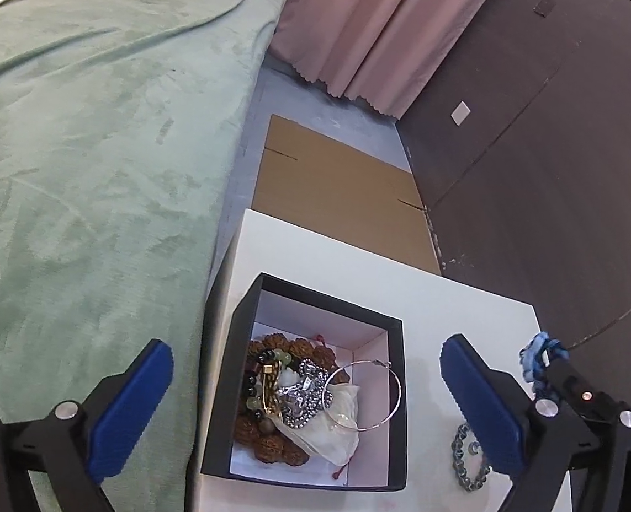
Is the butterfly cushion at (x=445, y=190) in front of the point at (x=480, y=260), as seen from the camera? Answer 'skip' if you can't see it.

skip

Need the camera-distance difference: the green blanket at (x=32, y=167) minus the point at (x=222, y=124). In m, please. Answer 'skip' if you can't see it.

-0.161 m.

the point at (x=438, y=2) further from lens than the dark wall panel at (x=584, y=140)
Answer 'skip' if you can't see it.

Yes.

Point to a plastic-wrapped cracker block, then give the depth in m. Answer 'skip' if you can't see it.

skip

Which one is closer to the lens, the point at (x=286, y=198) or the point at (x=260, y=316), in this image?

The point at (x=260, y=316).

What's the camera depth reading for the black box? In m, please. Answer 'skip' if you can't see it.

0.189 m.

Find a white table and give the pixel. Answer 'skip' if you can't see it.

(x=297, y=250)

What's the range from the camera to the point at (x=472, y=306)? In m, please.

0.376 m.

